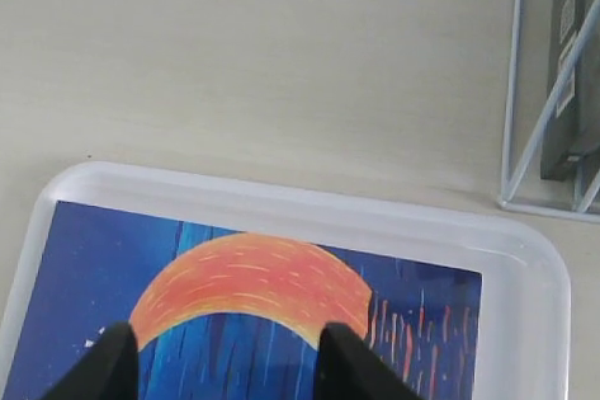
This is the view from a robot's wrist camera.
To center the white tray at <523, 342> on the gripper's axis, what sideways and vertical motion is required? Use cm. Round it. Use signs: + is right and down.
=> [13, 9]
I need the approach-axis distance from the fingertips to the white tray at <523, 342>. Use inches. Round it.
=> 6
